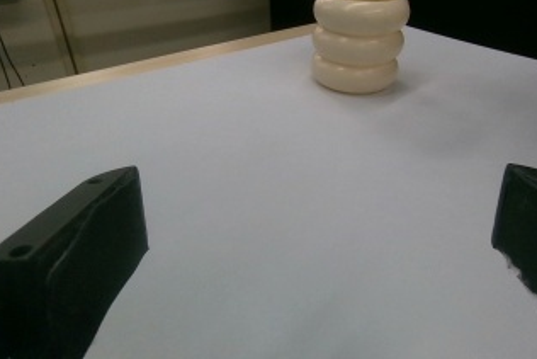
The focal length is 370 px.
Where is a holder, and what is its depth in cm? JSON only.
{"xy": [361, 38], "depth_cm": 38.0}
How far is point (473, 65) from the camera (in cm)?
50.1
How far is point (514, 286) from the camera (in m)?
0.21
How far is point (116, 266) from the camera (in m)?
0.08
